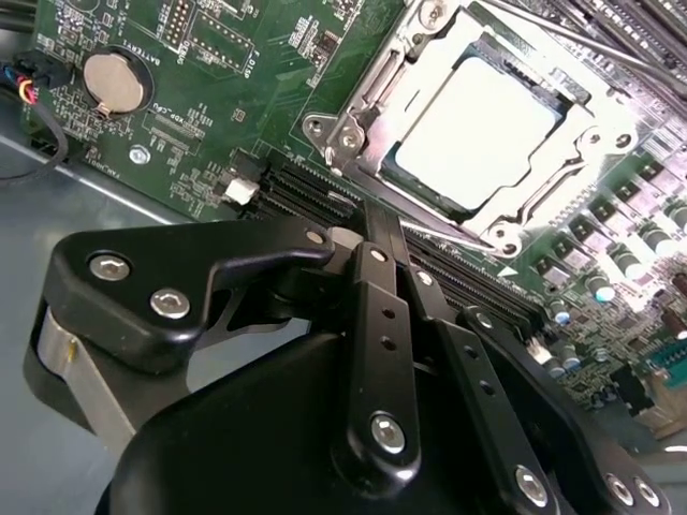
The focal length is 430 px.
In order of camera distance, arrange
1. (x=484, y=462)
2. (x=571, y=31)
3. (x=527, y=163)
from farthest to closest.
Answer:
(x=527, y=163) > (x=571, y=31) > (x=484, y=462)

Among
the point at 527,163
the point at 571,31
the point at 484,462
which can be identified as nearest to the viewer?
the point at 484,462

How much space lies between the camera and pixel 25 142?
0.158 m

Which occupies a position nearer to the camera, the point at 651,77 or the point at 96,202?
the point at 651,77

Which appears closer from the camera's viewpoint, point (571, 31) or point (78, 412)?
point (78, 412)

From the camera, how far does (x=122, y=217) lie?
0.164 m

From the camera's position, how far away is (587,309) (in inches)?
7.66

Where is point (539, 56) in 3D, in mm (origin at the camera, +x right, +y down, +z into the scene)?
(62, -63, 133)

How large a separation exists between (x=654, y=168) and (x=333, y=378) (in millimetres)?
147

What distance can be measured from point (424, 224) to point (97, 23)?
0.135 metres

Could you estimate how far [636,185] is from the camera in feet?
0.513

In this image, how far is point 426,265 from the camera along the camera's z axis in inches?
7.22

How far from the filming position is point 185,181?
6.68 inches

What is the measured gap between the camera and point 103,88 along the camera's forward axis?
145mm

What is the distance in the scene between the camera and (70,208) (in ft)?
0.501

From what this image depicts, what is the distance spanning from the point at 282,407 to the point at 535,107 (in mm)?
124

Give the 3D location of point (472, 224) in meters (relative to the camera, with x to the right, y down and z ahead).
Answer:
(0.051, -0.012, 0.166)

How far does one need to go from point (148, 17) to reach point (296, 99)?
0.175ft

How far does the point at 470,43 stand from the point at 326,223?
82mm

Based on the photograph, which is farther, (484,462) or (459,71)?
(459,71)

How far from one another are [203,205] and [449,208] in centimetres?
9.9

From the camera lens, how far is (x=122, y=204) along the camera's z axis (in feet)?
0.550

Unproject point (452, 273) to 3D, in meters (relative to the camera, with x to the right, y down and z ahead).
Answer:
(0.048, 0.008, 0.185)
